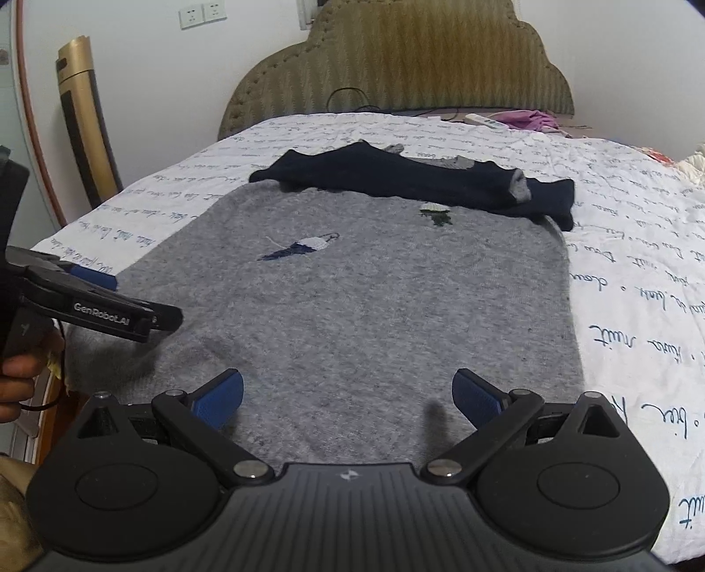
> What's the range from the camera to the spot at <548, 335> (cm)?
roughly 19.0 cm
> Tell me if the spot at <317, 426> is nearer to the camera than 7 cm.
no
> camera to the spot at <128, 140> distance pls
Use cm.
roughly 89.1 cm
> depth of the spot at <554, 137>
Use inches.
roughly 26.9 in
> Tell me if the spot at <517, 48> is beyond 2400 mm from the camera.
no
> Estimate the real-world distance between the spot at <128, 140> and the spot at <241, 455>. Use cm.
roughly 126.9 cm
